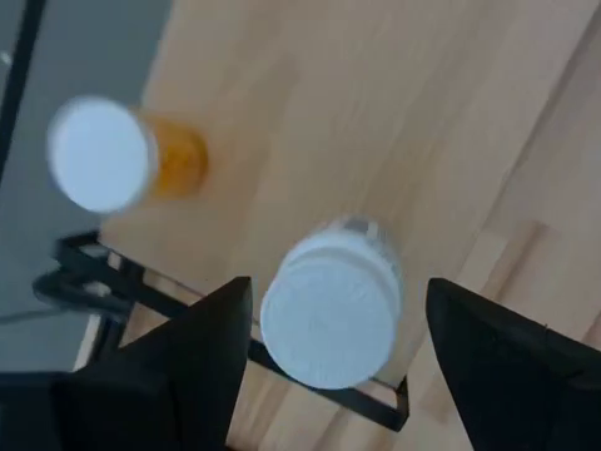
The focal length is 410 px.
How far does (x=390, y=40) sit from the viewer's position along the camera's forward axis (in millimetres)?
190

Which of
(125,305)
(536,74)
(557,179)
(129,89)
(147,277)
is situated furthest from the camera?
(129,89)

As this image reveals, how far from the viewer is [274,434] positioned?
403 mm

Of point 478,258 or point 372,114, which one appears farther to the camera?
point 478,258

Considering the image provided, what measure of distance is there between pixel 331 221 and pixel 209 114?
8.7cm

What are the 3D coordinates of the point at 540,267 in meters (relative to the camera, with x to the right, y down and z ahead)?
(0.200, 0.035, 0.331)

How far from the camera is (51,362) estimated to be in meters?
1.388

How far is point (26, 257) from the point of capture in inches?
52.83

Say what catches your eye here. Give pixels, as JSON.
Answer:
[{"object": "white bottle", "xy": [328, 318]}]

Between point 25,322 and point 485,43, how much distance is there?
5.341 ft

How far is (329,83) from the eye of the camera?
19.7 centimetres

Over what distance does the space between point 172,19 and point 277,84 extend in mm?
71

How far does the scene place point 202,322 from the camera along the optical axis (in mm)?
77

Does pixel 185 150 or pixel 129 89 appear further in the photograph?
pixel 129 89

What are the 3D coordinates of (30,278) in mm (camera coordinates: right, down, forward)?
(-893, 176, 1352)

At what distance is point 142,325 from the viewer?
0.407 m

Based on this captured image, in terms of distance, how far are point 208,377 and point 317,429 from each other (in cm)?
36.8

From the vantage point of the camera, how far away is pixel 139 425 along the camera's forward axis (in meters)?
0.047
